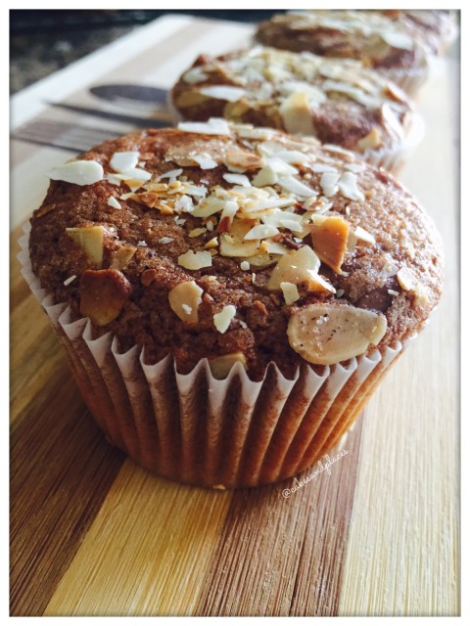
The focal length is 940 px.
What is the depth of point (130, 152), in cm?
19.2
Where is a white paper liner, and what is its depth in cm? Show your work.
Position in the image: (210, 407)
Edges: (74, 375), (342, 433)
Span in the image = sqrt((342 - 74)**2 + (433 - 375)**2) = 274 px
Real span ~ 5.1 cm
Distance from the camera = focal length * real span / span in the image = 940 * 5.1 / 274 = 17.5 cm
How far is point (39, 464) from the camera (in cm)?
19.0
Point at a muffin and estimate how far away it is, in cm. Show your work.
Position in the image: (229, 292)
Edges: (23, 272), (432, 307)
Span in the image = sqrt((432 - 23)**2 + (307 - 272)**2) = 410 px
Real span ~ 7.5 cm
Distance from the camera = focal length * real span / span in the image = 940 * 7.5 / 410 = 17.2 cm
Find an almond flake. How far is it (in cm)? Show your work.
Position in the image: (78, 172)
Edges: (48, 174), (103, 171)
Span in the image = sqrt((103 - 48)**2 + (174 - 171)**2) = 55 px
Real span ~ 1.1 cm
Distance from the camera = focal length * real span / span in the image = 940 * 1.1 / 55 = 18.8 cm
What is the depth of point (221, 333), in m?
0.160
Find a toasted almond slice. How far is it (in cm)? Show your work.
Position in the image: (334, 332)
Edges: (288, 335), (386, 328)
Span in the image = sqrt((386 - 288)**2 + (335 - 328)**2) = 98 px
Real span ~ 1.7 cm
Distance from the camera = focal length * real span / span in the image = 940 * 1.7 / 98 = 16.3 cm
